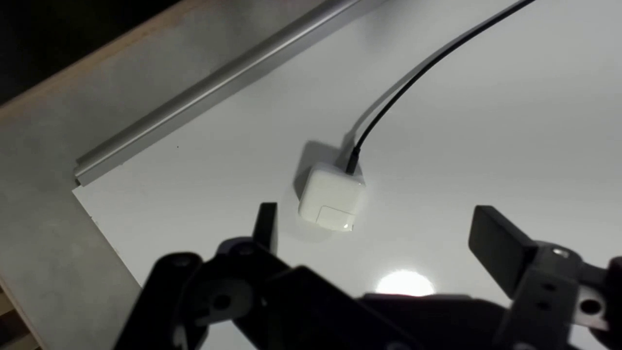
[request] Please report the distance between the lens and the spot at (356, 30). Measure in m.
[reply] 0.278m
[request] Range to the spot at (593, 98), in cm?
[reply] 27.4cm
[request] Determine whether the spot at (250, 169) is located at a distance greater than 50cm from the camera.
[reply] no
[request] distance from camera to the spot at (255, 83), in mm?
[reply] 294mm
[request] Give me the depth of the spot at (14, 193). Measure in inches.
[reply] 13.3in
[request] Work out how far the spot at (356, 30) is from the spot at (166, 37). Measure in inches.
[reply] 6.2in
